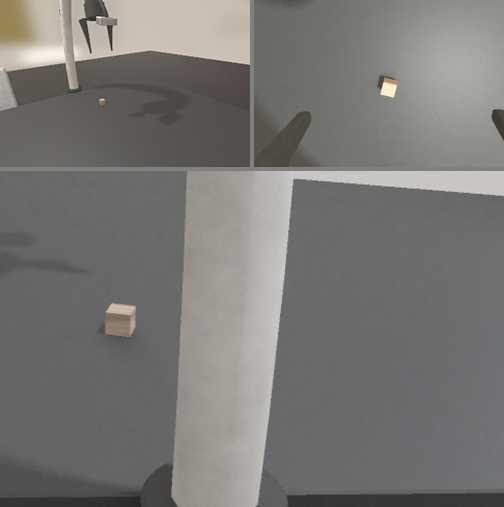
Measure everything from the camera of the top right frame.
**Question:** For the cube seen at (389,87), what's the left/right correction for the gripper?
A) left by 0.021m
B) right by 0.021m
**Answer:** A) left by 0.021m

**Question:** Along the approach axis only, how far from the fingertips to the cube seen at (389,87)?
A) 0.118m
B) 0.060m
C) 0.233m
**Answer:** C) 0.233m

